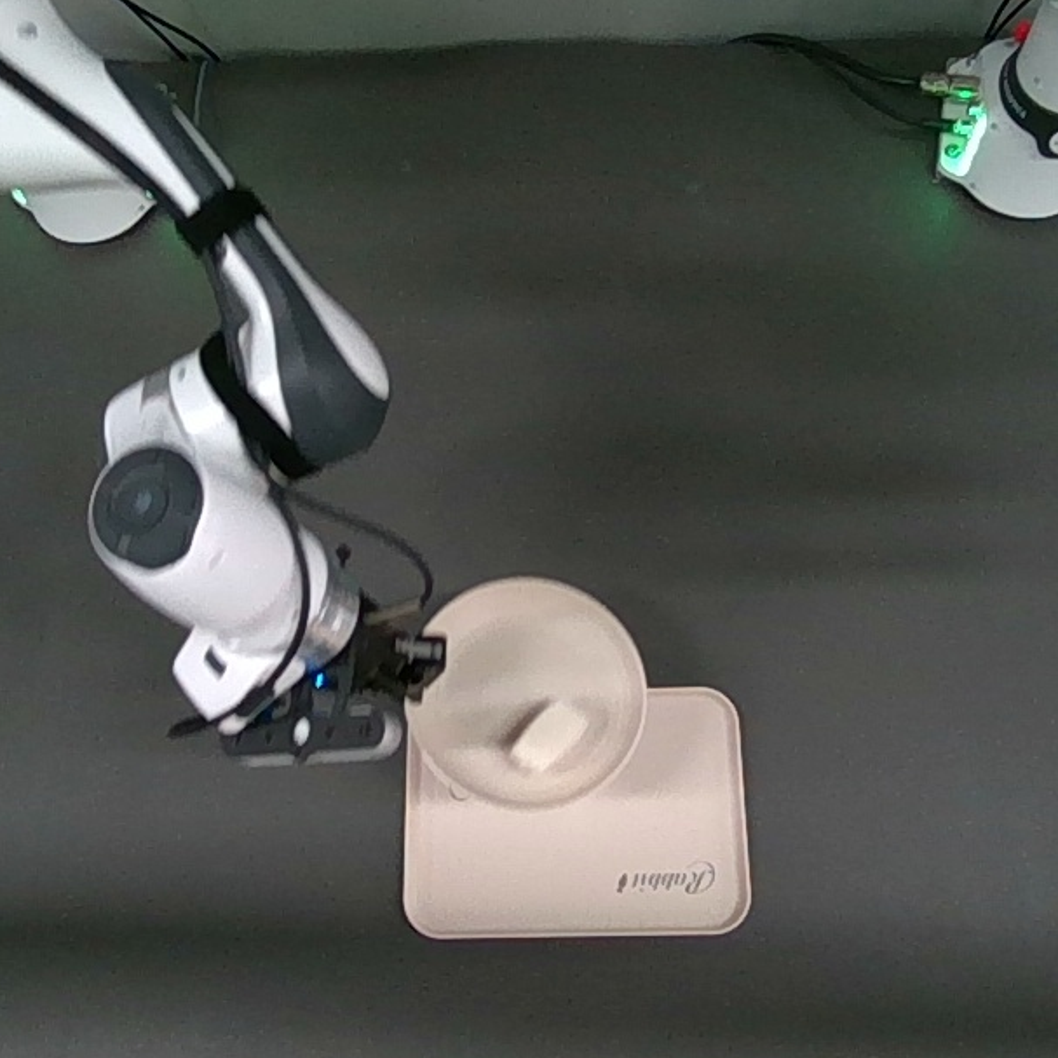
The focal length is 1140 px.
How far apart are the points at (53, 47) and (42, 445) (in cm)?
64.3
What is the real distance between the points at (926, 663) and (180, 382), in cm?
72.6
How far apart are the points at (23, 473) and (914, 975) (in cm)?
98.0
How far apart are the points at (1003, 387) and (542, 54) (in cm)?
64.5
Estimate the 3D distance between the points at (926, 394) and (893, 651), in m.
0.276
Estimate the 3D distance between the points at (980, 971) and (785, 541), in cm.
41.8
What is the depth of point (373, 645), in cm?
77.0
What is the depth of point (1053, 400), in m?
1.150
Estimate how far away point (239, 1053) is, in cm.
97.1
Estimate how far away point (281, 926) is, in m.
1.005
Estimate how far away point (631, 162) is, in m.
1.265
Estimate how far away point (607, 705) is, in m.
0.944
